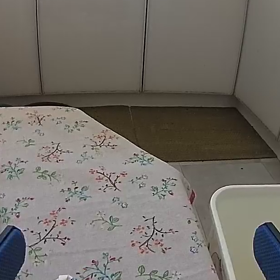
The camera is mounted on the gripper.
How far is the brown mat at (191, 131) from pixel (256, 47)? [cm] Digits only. 41.1
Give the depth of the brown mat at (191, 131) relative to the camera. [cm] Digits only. 104.9
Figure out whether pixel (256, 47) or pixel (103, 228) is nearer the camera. pixel (103, 228)
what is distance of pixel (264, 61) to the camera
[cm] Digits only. 91.4
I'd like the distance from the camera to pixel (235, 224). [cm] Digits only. 39.8
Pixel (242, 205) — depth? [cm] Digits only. 38.5
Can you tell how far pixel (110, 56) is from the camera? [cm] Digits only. 103.9
